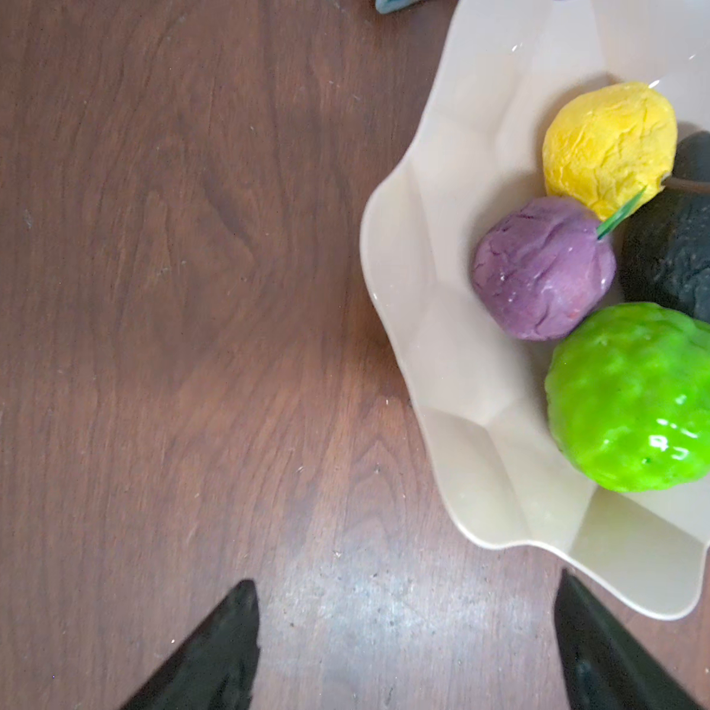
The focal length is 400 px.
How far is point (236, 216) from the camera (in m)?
0.188
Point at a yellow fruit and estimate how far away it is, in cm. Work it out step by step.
Position in the image: (610, 136)
Edges: (555, 118), (668, 174)
Apparent size = sqrt((668 - 555)^2 + (174 - 118)^2) = 126 px
Real size: about 5.4 cm
Depth = focal length * real size / apparent size = 400 * 5.4 / 126 = 17.1 cm
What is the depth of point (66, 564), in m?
0.173
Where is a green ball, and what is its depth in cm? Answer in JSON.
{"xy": [645, 380], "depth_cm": 15.4}
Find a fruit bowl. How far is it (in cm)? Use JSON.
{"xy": [527, 52], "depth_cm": 16.8}
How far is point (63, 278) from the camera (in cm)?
17.2
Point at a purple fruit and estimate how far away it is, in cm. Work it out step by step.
Position in the image: (543, 270)
Edges: (499, 222), (588, 312)
Apparent size = sqrt((588 - 499)^2 + (312 - 222)^2) = 127 px
Real size: about 5.3 cm
Depth = focal length * real size / apparent size = 400 * 5.3 / 127 = 16.7 cm
